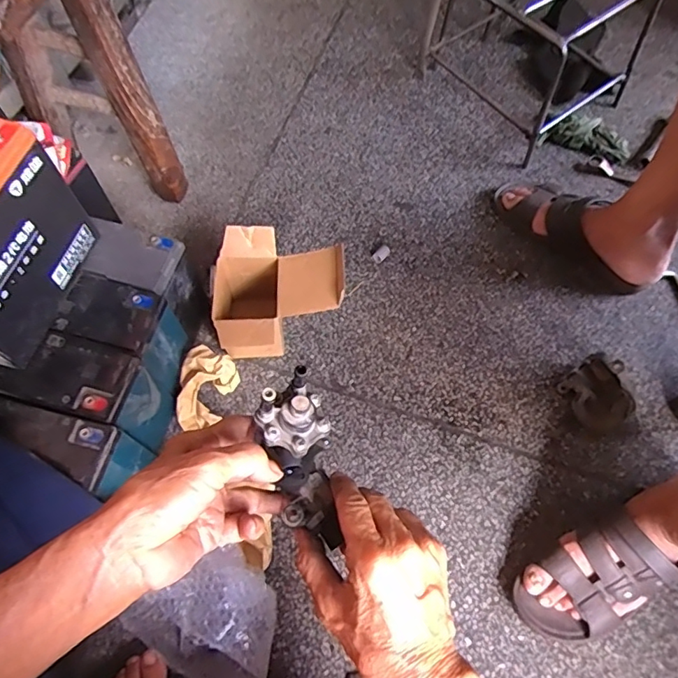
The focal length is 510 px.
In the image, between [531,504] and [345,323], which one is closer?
[531,504]

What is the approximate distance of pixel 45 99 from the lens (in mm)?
712

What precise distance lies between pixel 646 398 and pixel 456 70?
703 mm

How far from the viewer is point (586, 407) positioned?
0.682 m

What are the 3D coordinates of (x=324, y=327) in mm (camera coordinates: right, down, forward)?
(-21, -17, 759)

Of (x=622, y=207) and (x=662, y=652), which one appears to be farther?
(x=622, y=207)

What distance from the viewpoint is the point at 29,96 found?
68.7cm

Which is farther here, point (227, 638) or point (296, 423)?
point (227, 638)

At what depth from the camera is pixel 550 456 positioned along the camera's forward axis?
0.676 meters

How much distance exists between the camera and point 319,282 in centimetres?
62.8

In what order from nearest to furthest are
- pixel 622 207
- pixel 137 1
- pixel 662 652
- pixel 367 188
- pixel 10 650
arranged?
pixel 10 650 → pixel 662 652 → pixel 622 207 → pixel 367 188 → pixel 137 1

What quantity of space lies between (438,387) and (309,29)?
807 mm

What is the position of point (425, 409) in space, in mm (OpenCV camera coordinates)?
(118, 97, 703)

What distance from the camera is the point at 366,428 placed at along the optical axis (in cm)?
69.2

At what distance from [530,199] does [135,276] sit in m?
0.589

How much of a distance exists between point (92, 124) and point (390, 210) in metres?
0.568

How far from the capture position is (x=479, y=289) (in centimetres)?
78.6

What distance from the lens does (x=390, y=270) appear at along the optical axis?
0.803 meters

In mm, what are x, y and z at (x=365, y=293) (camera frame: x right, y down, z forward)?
(41, -69, 783)

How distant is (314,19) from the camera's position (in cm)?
106.7

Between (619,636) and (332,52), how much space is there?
3.523 ft

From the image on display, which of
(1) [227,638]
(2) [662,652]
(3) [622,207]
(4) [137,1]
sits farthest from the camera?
(4) [137,1]

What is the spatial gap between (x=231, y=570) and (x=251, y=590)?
0.099 feet
